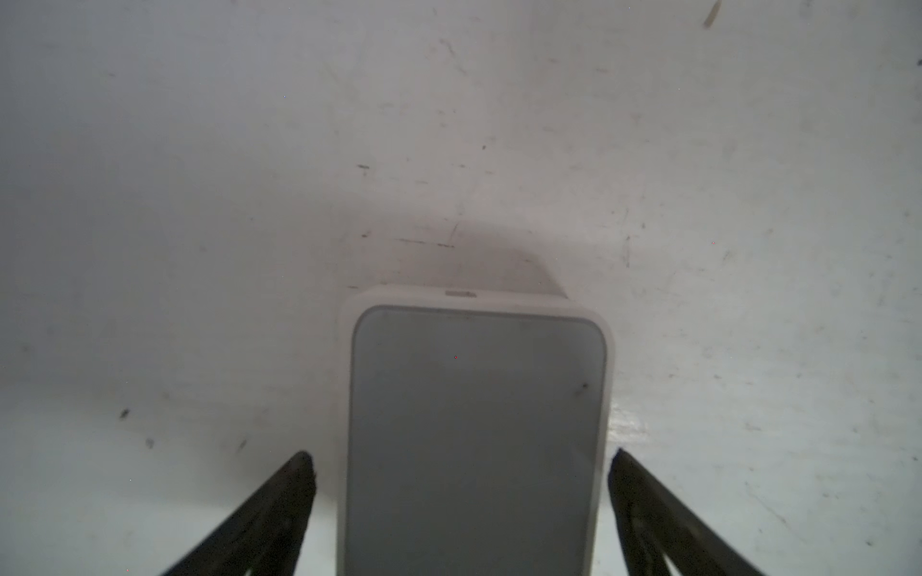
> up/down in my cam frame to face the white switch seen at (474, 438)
Up
